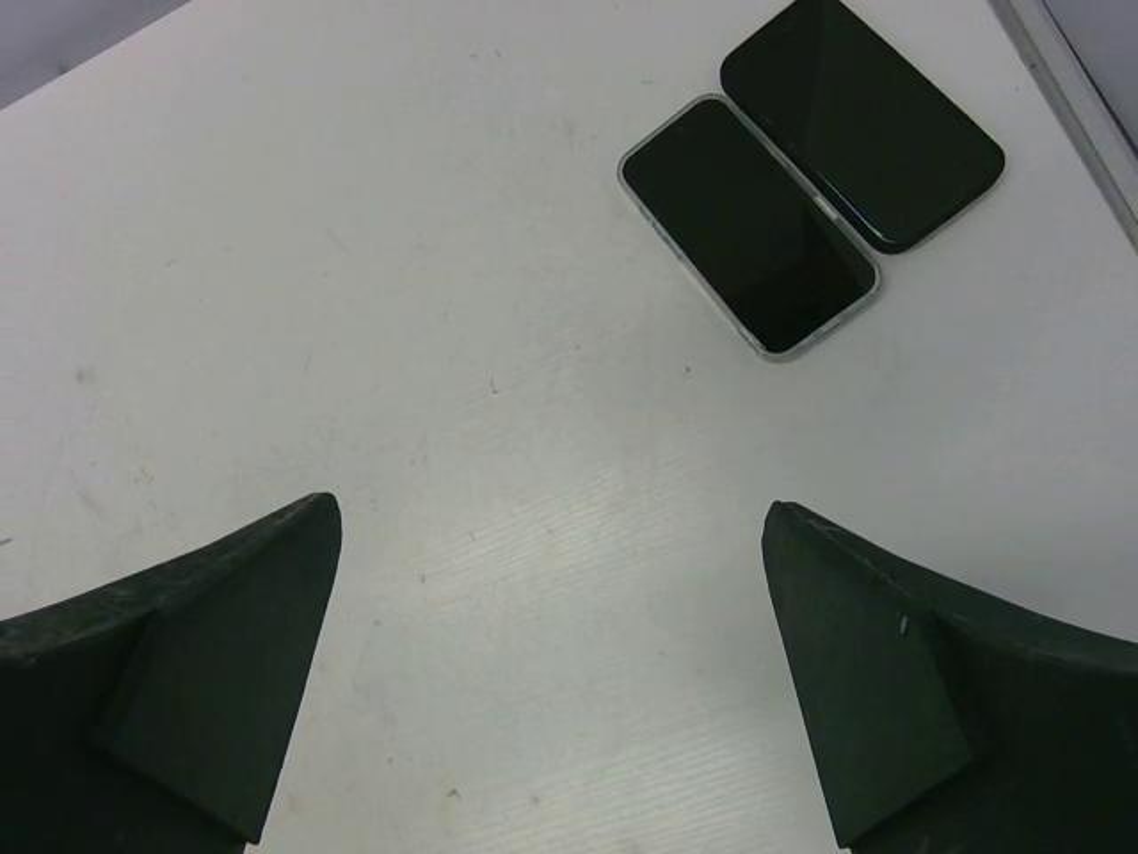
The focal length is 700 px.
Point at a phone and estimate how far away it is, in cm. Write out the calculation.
Position in the image: (895, 155)
Endpoints: (803, 175), (915, 68)
Size in pixels = √((915 − 803)² + (175 − 68)²) = 155 px
Physical size ≈ 7.9 cm
Depth = focal length × physical size ÷ size in pixels = 700 × 7.9 ÷ 155 = 35.7 cm
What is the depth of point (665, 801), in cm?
34.6
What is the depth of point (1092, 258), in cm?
33.5
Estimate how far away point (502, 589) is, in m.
0.386
